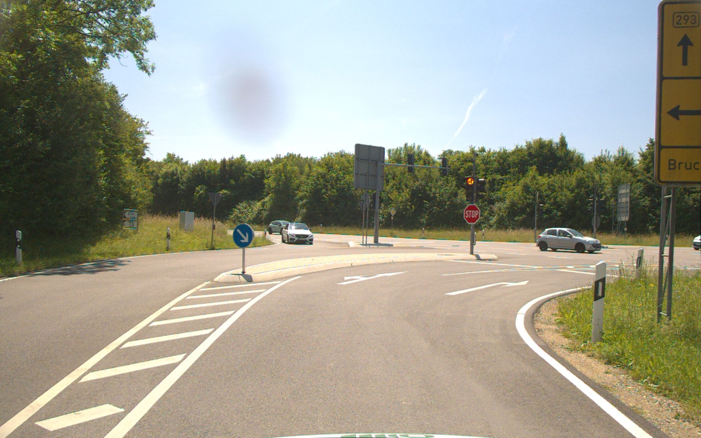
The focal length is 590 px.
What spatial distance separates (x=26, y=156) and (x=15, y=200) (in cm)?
171

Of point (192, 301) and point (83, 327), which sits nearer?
point (83, 327)

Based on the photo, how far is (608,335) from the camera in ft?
23.9

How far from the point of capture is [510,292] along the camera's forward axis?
1312 centimetres

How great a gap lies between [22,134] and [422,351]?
1938cm

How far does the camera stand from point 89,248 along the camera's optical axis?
79.8 ft

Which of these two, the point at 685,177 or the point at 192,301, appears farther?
the point at 192,301

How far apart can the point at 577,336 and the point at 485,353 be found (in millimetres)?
1983

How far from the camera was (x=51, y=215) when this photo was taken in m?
22.0

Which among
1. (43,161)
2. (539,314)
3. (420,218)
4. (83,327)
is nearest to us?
(83,327)

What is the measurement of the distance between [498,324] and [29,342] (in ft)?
20.3

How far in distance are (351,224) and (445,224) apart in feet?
42.5

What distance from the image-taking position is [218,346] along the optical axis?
687 centimetres

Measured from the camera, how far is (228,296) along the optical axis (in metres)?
11.4

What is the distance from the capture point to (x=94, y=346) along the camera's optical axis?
269 inches

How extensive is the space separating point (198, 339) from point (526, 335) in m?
4.21

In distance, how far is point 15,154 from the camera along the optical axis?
2043 cm

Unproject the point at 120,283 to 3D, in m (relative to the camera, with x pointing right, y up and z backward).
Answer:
(-5.43, -1.49, -13.55)

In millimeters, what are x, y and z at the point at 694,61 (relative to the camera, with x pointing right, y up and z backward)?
(4718, 2051, -8214)

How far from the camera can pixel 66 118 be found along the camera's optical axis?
22.2 m

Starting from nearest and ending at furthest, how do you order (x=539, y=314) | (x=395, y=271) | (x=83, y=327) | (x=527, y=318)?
(x=83, y=327) < (x=527, y=318) < (x=539, y=314) < (x=395, y=271)

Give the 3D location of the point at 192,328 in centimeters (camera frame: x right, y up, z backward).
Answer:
(-219, -144, -789)

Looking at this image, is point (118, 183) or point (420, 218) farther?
point (420, 218)
